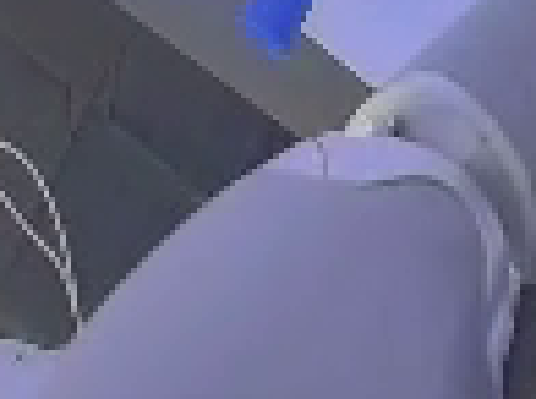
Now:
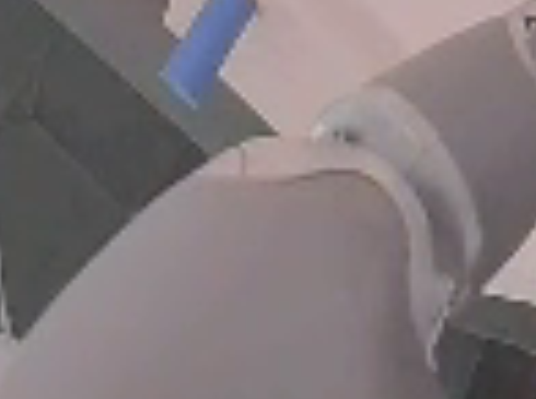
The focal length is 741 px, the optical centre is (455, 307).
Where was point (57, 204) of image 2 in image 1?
[139, 210]
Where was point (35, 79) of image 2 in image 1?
[108, 79]
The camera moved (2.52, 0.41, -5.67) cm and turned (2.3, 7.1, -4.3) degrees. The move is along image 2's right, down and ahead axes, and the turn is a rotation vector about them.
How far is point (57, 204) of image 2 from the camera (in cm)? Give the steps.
Match in image 1: (139, 210)
Lens distortion: too large to triangulate
Estimated depth ≈ 126.8 cm
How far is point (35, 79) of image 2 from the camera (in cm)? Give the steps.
Match in image 1: (108, 79)
Lens distortion: too large to triangulate
Estimated depth ≈ 129.3 cm
